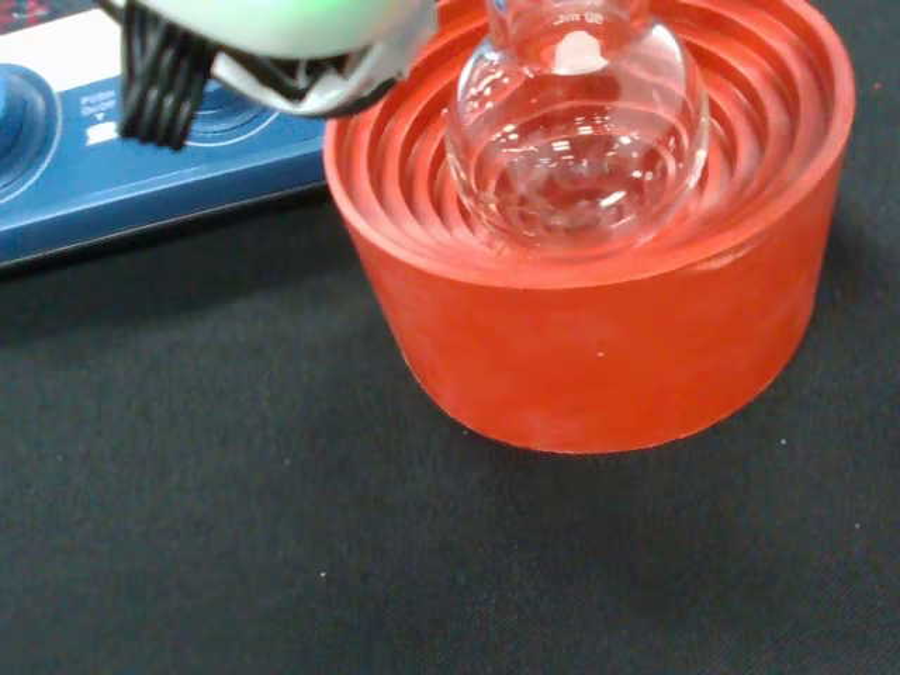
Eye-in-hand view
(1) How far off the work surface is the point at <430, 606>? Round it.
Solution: 0 cm.
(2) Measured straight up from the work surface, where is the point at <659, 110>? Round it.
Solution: 5 cm.
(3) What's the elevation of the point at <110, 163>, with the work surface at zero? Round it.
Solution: 3 cm.
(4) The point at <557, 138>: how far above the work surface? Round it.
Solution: 5 cm.
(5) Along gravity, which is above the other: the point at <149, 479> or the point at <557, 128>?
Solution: The point at <557, 128>.
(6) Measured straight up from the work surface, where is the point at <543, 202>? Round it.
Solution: 4 cm.
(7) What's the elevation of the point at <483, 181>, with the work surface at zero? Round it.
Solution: 4 cm.
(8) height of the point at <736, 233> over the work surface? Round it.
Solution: 5 cm.
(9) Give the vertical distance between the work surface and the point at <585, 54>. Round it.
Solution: 6 cm.
